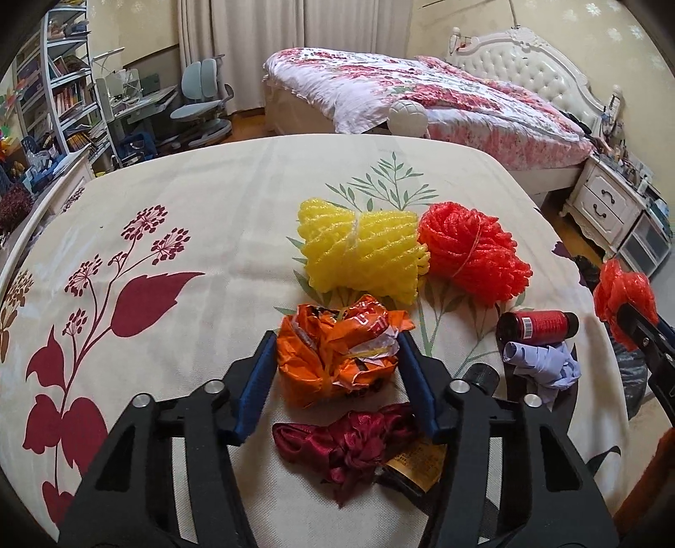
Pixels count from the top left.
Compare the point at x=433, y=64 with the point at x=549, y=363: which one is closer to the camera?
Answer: Should be the point at x=549, y=363.
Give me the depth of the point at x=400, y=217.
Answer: 5.1 inches from the camera.
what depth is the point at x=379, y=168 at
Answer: I'd say 10.1 inches.
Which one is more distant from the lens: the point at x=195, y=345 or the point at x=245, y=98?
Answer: The more distant is the point at x=245, y=98.
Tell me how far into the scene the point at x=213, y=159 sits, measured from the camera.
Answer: Somewhere near 10.9 inches.
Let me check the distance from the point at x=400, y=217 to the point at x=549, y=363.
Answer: 4.7 inches
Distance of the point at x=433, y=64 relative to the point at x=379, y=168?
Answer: ~93.1 inches
